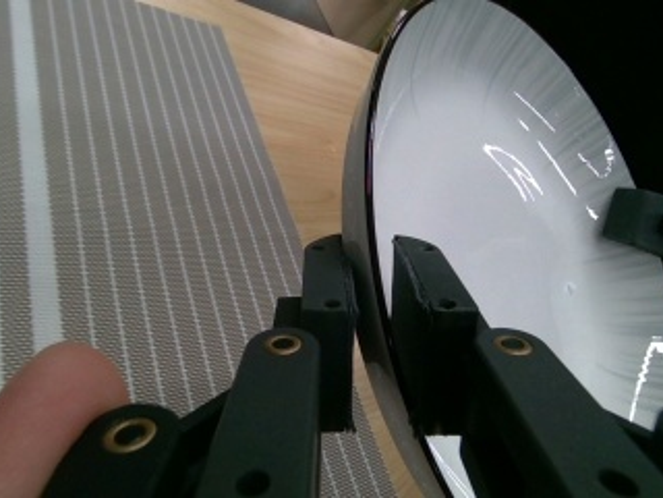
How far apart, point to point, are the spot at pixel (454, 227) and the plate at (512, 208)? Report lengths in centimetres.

4 centimetres

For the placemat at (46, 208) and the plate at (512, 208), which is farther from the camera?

The placemat

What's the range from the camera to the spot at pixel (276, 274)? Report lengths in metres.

0.29 metres

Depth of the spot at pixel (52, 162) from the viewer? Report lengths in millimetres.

241 millimetres

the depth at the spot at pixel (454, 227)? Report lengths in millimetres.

164 millimetres

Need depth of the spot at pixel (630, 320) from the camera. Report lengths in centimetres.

19 centimetres

